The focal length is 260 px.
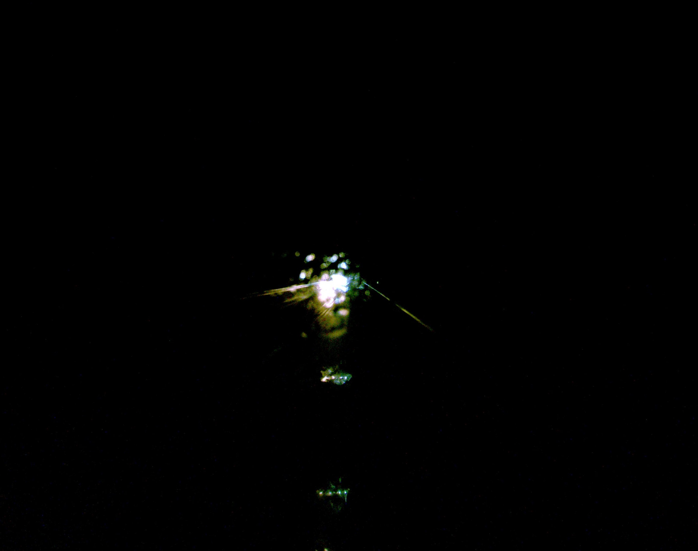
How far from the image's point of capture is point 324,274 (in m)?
35.7

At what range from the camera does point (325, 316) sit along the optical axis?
10020 millimetres

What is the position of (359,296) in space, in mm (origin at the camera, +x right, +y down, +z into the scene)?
(431, 1663, 19163)

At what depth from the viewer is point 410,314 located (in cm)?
1024

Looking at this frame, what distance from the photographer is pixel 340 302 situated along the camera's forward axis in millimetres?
15781

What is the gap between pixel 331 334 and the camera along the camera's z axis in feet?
23.0

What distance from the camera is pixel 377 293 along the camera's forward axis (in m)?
22.6

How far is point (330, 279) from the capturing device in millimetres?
35883

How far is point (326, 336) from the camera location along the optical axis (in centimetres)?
679

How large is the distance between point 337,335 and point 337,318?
2.50 m

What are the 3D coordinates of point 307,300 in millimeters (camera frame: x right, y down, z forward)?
(-2882, 1657, 16207)

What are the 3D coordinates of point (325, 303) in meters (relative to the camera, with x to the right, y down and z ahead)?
(-1.64, 1.68, 15.17)

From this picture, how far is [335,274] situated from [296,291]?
1090 centimetres

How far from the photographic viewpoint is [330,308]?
12562mm
